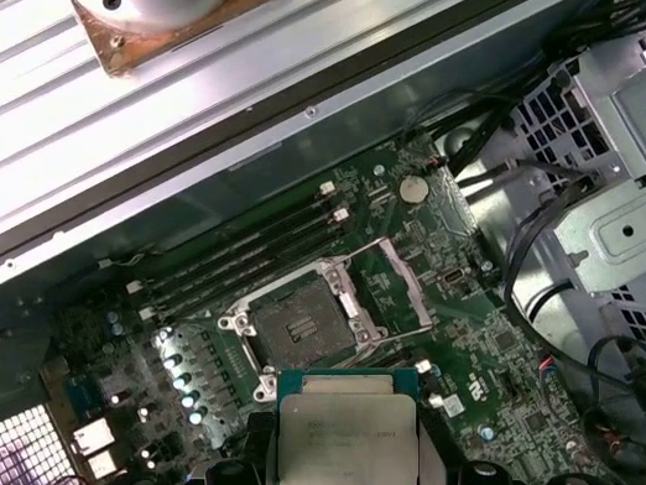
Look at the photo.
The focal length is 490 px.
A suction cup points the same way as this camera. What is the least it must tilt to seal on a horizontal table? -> 4 deg
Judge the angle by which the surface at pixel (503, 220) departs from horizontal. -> 0 deg
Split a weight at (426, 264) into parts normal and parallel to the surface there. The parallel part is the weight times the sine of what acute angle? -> 2 deg
